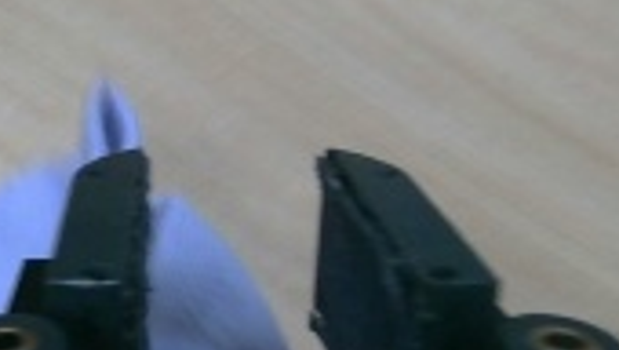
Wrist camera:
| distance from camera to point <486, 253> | 17 centimeters |
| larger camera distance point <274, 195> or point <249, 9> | Point <249, 9> |
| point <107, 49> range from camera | 20 centimeters |
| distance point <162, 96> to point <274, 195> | 4 centimeters |
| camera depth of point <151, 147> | 18 centimeters |
